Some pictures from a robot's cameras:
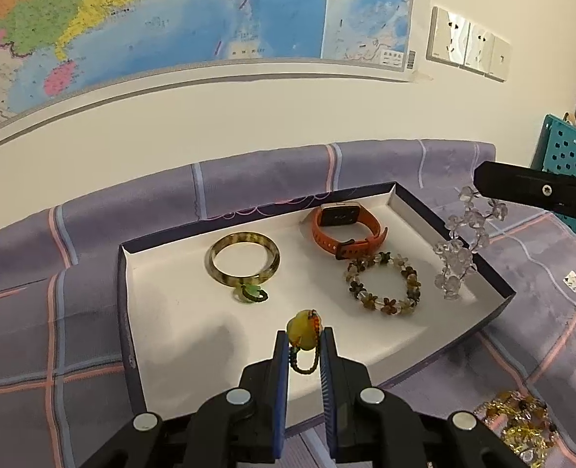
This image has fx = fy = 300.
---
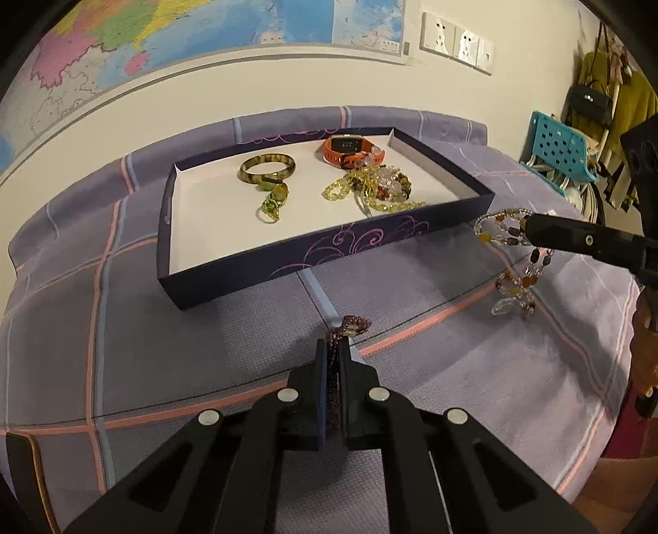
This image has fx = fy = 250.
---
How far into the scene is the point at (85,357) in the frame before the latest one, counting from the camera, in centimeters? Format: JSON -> {"estimate_cm": 17.8}
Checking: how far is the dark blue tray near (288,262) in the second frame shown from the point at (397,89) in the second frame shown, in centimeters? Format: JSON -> {"estimate_cm": 42.0}
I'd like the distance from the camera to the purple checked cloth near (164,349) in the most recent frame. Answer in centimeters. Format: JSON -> {"estimate_cm": 12.6}
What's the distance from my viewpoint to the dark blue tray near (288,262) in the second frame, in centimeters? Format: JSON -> {"estimate_cm": 15.9}
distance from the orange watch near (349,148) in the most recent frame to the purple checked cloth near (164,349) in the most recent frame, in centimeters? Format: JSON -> {"estimate_cm": 29.9}
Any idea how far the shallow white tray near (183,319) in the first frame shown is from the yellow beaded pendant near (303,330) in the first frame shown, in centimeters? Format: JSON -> {"estimate_cm": 12.7}
